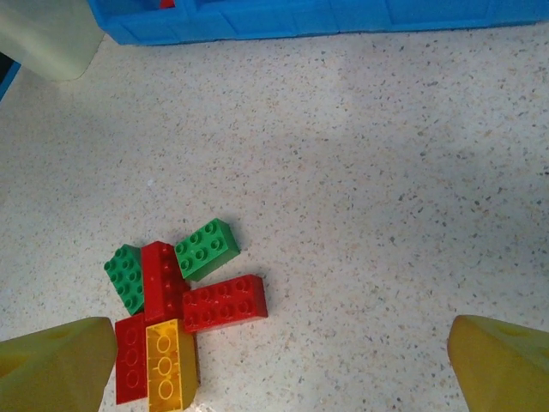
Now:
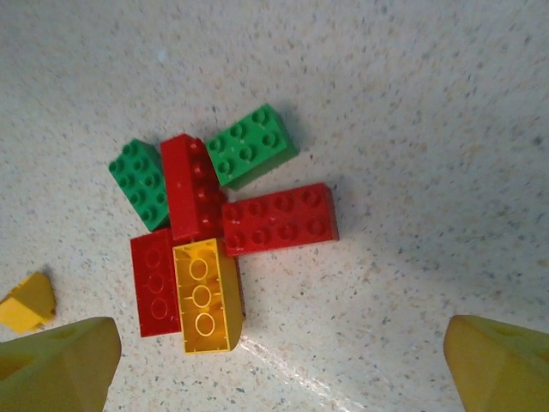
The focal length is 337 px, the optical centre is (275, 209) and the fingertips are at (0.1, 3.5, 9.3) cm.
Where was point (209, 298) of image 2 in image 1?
[170, 367]
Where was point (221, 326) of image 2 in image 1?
[177, 390]
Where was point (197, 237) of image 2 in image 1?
[163, 318]
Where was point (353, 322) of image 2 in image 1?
[278, 382]
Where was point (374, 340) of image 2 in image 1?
[293, 396]
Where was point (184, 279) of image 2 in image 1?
[153, 352]
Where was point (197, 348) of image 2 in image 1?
[159, 410]
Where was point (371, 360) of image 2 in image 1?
out of view
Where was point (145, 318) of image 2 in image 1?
[121, 388]
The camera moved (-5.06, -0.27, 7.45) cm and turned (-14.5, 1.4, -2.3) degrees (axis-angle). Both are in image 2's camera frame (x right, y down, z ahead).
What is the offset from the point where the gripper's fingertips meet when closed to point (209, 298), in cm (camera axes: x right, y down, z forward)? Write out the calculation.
In image 1: (170, 367)
Lens distortion: small
Without the rotation = (170, 367) rotated by (14.5, -1.4, 2.3) degrees = (165, 269)
Disparity in x = 165 - 209 = -44 px
Pixels from centre = 165 - 275 = -110 px
Depth = (focal length * move right - pixels from centre * move ahead) / disparity = (337 * (-5.06) - (-110) * 7.45) / (-44) = (-1705.22 - (-819.5)) / (-44) = -885.72 / (-44) = 20.1 cm
Right of the camera = (x - centre x) * depth / focal length = (209 - 275) * 20.1 / 337 = -3.9 cm
Down from the camera = (y - centre y) * depth / focal length = (298 - 209) * 20.1 / 337 = 5.3 cm
From the fingertips = (right, down, depth) - fingertips = (-3.9, 5.3, 20.1) - (0.1, 3.5, 9.3) = (-4.0, 1.8, 10.8) cm
Between the fingers? no
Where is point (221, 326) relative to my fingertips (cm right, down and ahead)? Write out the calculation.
In image 1: (177, 390)
Lens distortion: small
Without the rotation = (177, 390) rotated by (14.5, -1.4, 2.3) degrees = (173, 289)
Disparity in x = 173 - 221 = -48 px
Pixels from centre = 173 - 275 = -102 px
Depth = (focal length * move right - pixels from centre * move ahead) / disparity = (337 * (-5.06) - (-102) * 7.45) / (-48) = (-1705.22 - (-759.9)) / (-48) = -945.32 / (-48) = 19.7 cm
Right of the camera = (x - centre x) * depth / focal length = (221 - 275) * 19.7 / 337 = -3.2 cm
Down from the camera = (y - centre y) * depth / focal length = (326 - 209) * 19.7 / 337 = 6.8 cm
From the fingertips = (right, down, depth) - fingertips = (-3.2, 6.8, 19.7) - (0.1, 3.5, 9.3) = (-3.3, 3.3, 10.4) cm
Between the fingers? no
